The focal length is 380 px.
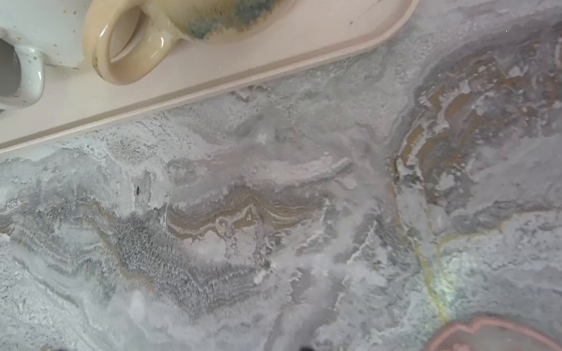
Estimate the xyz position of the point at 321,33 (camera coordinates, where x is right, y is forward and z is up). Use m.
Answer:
(0.020, 0.218, 0.073)

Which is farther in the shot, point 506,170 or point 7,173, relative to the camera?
point 7,173

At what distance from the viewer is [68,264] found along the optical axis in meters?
0.216

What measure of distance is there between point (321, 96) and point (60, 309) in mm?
193

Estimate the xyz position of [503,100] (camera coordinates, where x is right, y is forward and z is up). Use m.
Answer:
(0.097, 0.208, 0.033)

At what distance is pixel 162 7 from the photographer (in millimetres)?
161

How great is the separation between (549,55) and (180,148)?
0.591 ft

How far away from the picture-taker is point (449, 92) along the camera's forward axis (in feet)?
0.690

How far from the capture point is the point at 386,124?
0.211 meters

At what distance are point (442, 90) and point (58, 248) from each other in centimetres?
22.9

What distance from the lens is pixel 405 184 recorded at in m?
0.206

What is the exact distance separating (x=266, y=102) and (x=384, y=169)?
0.222ft

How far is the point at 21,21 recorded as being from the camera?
0.514ft

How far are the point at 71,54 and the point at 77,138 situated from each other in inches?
2.24

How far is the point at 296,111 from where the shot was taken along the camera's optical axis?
0.711 feet

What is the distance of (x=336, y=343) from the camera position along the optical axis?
198 mm

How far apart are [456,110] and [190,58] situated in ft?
0.458

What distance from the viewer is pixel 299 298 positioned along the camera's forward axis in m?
0.202

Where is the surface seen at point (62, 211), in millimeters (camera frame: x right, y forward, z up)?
(-139, 222, -23)

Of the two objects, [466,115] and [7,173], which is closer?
[466,115]

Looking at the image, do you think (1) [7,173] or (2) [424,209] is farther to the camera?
(1) [7,173]
